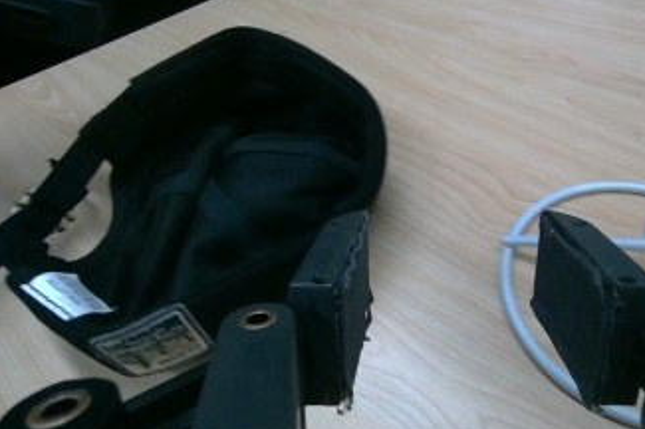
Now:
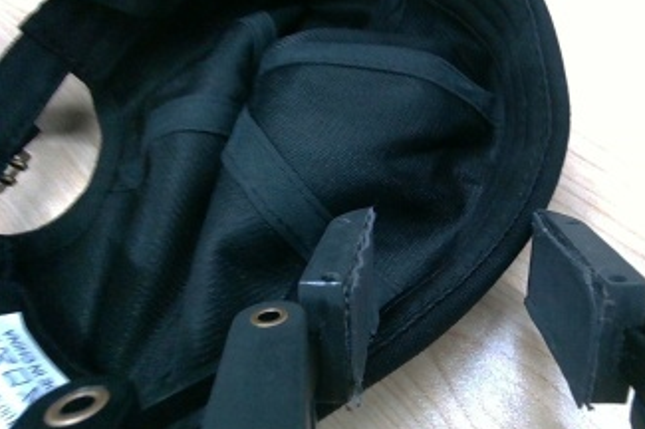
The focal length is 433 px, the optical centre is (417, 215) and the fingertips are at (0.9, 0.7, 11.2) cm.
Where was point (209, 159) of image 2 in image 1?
[187, 209]
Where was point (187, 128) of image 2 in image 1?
[177, 191]
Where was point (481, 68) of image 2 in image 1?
[356, 154]
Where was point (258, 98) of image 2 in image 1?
[221, 171]
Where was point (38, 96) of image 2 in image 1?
[85, 175]
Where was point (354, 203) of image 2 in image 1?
[274, 226]
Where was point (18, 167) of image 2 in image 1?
[69, 219]
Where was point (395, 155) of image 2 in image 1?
[300, 199]
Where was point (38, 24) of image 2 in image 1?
[89, 130]
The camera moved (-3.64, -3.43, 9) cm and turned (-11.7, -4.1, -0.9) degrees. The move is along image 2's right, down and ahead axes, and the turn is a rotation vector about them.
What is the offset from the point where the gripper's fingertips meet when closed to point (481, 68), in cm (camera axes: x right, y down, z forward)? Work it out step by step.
In image 1: (356, 154)
Lens distortion: small
Corrected for the turn = (356, 154) rotated by (11.7, 4.1, 0.9) degrees = (387, 60)
Disparity in x = 387 − 481 = -94 px
Pixels from centre = 387 − 417 = -30 px
Depth = (focal length × move right − pixels from centre × move ahead) / disparity = (433 × (-3.64) − (-30) × 9) / (-94) = (-1576.12 − (-270)) / (-94) = -1306.12 / (-94) = 13.9 cm
Right of the camera = (x − centre x) × depth / focal length = (481 − 417) × 13.9 / 433 = 2.1 cm
Down from the camera = (y − centre y) × depth / focal length = (68 − 215) × 13.9 / 433 = -4.7 cm
Offset = (right, down, depth) − fingertips = (2.1, -4.7, 13.9) − (0.9, 0.7, 11.2) = (1.2, -5.4, 2.7) cm
Between the fingers? no
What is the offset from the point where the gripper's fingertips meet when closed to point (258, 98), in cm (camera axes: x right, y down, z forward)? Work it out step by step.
In image 1: (221, 171)
Lens distortion: small
Corrected for the turn = (221, 171) rotated by (11.7, 4.1, 0.9) degrees = (251, 78)
Disparity in y = 78 − 98 = -20 px
Pixels from centre = 78 − 215 = -137 px
Depth = (focal length × move down − pixels from centre × move ahead) / disparity = (433 × (-3.43) − (-137) × 9) / (-20) = (-1485.19 − (-1233)) / (-20) = -252.19 / (-20) = 12.6 cm
Right of the camera = (x − centre x) × depth / focal length = (258 − 417) × 12.6 / 433 = -4.6 cm
Down from the camera = (y − centre y) × depth / focal length = (98 − 215) × 12.6 / 433 = -3.4 cm
Offset = (right, down, depth) − fingertips = (-4.6, -3.4, 12.6) − (0.9, 0.7, 11.2) = (-5.5, -4.1, 1.4) cm
Between the fingers? no
